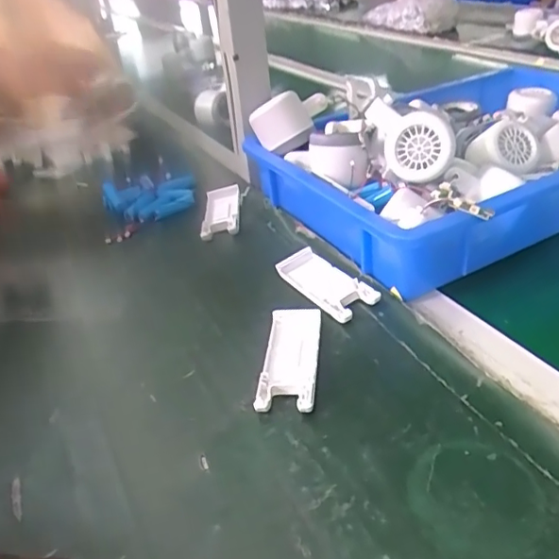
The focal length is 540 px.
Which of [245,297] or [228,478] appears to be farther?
[245,297]

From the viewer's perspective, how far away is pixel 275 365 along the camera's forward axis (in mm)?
407

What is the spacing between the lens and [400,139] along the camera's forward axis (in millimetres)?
455

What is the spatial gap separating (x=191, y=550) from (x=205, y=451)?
2.65 inches

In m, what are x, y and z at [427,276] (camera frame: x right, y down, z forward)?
(0.123, -0.003, 0.453)

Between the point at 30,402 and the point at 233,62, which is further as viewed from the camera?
the point at 233,62

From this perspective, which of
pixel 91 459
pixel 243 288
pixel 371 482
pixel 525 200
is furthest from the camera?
pixel 243 288

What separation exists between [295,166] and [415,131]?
0.14 meters

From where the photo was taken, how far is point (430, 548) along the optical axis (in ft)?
0.95

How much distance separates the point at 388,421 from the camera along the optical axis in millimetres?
356

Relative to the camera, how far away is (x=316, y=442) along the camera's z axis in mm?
350

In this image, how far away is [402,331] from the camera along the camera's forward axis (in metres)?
0.42

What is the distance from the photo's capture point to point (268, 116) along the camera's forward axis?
576 mm

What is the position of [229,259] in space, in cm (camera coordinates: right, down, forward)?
(-5.0, -2.1, 55.2)

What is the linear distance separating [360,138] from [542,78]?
38.2cm

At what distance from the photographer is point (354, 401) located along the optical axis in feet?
1.22

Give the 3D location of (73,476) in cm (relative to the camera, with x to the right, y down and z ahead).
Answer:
(-13.2, 12.6, 34.8)

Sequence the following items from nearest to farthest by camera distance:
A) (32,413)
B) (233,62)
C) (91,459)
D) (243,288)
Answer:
1. (91,459)
2. (32,413)
3. (243,288)
4. (233,62)

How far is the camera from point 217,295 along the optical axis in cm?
50.2

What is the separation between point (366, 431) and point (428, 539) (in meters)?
0.08

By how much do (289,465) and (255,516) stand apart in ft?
0.13

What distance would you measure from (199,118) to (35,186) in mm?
332

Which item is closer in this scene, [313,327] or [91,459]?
[91,459]
